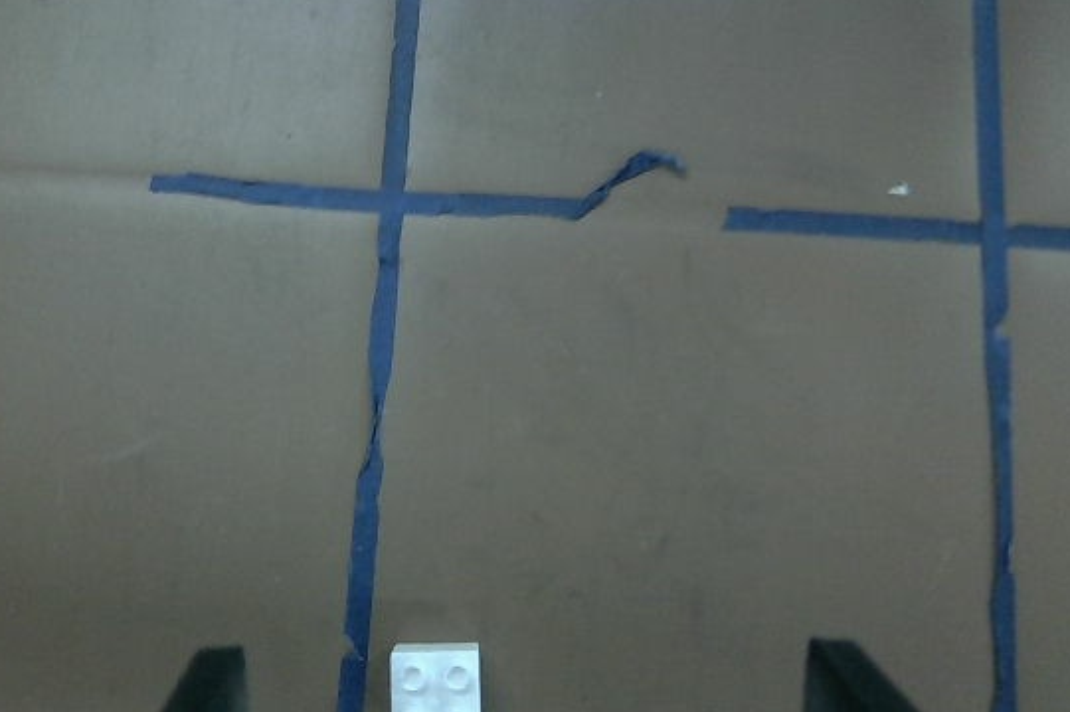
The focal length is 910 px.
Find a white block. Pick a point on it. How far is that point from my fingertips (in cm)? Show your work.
Where the fingertips would meet: pixel (522, 673), depth ~ 16.0 cm
White block: pixel (434, 673), depth ~ 32.7 cm
Ahead = object depth - fingertip depth = 32.7 - 16.0 = 16.7 cm
Right of the fingertips ~ -2.0 cm
Down from the fingertips ~ 6.3 cm
Straight-line distance = sqrt(ahead**2 + right**2 + down**2) = sqrt(16.7**2 + (-2.0)**2 + 6.3**2) = 18.0 cm
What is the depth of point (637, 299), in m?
0.365
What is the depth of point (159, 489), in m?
0.363
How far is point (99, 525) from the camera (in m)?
0.361
